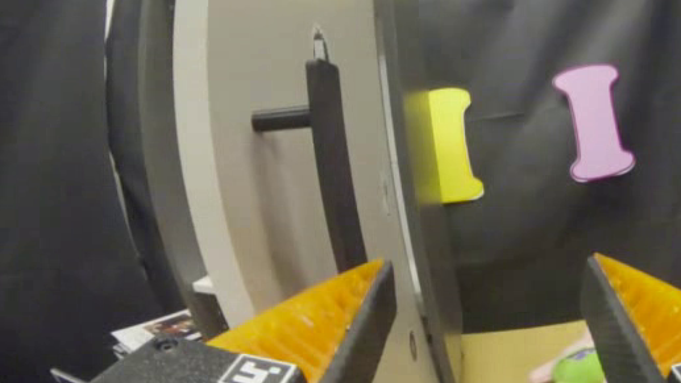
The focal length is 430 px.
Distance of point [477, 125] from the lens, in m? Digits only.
0.621
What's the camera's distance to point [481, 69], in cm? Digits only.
60.3
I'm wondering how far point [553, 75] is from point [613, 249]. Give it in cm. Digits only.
34.1
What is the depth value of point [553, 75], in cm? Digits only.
55.9
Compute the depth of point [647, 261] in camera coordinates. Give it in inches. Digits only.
21.8
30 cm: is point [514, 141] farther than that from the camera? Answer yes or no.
Yes.
